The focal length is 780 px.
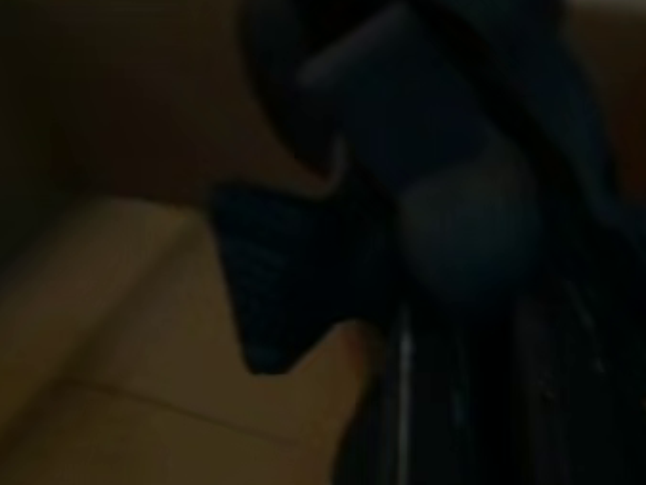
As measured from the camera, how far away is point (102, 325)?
0.444 metres

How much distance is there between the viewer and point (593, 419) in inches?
2.88

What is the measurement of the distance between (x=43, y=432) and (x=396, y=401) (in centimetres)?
34.9

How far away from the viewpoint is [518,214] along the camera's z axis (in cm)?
9.1

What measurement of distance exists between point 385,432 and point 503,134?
0.137 feet

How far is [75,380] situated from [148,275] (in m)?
0.079

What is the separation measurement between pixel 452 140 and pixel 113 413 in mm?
338

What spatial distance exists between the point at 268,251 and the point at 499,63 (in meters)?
0.042

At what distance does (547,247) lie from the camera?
100 mm

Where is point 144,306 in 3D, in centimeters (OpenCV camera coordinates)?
(-9.9, 3.5, 45.3)

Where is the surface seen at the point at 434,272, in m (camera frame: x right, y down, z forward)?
(0.013, 0.003, 0.091)

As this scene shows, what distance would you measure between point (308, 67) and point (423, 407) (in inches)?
1.80

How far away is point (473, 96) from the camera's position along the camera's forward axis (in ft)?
0.313

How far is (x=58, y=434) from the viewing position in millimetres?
391

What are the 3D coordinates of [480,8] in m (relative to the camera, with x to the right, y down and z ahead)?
(0.020, -0.029, 0.093)

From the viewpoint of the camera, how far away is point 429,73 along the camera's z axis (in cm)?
9.4

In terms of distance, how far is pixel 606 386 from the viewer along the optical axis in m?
0.077

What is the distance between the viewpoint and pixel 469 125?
0.095m
